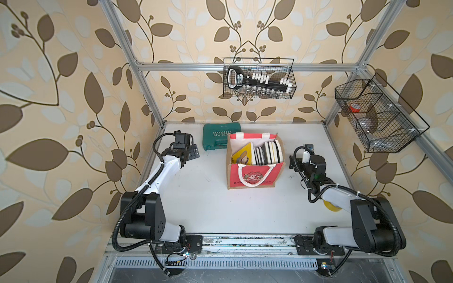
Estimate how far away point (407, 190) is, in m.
0.687
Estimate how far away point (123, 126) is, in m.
0.848
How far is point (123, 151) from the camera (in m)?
0.862
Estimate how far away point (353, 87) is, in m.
0.947
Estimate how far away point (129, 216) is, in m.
0.430
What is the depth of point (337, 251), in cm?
72.7
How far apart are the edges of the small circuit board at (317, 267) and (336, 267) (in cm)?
6.7
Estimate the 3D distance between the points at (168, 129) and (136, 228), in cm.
84.4
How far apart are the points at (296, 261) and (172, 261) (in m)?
0.517
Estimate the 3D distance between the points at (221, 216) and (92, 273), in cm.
66.6
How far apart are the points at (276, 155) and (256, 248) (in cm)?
41.0
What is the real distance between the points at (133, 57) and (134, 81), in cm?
12.0
